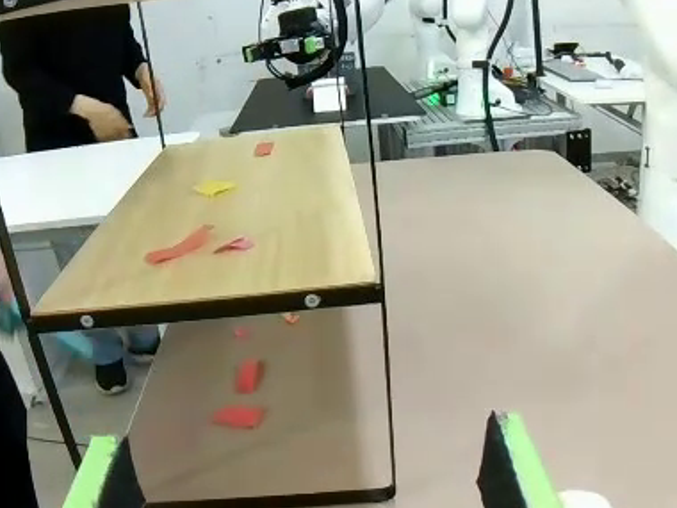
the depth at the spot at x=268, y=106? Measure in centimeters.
228.7

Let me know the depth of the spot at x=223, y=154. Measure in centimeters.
63.6

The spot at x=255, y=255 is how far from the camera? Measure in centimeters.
38.8

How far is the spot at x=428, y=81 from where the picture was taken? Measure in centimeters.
256.2

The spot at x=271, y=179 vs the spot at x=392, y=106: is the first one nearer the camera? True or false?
True.

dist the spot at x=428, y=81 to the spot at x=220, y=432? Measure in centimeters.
228.8

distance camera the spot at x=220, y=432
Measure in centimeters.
48.6

